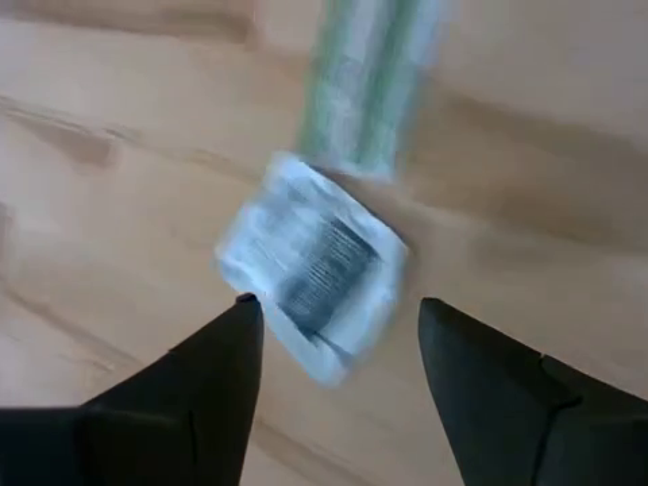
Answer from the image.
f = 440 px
(1) depth of the spot at (311, 180)
Tell me briefly.
Solution: Somewhere near 14 cm.
(2) Camera-to-spot at (305, 182) range? Answer in a sentence.
Solution: I'd estimate 14 cm.
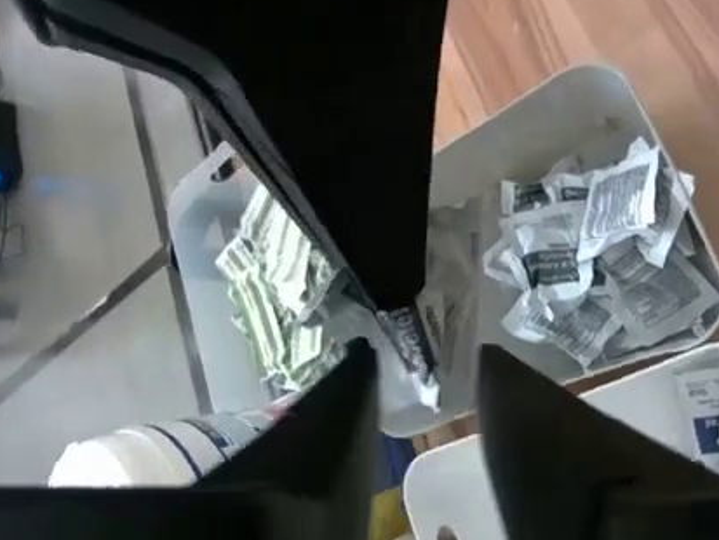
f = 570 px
(3) depth of the spot at (563, 93)
Tell me briefly.
Solution: Somewhere near 27 cm.
(4) Camera-to-spot at (47, 340) range? Answer in a sentence.
Solution: I'd estimate 285 cm.
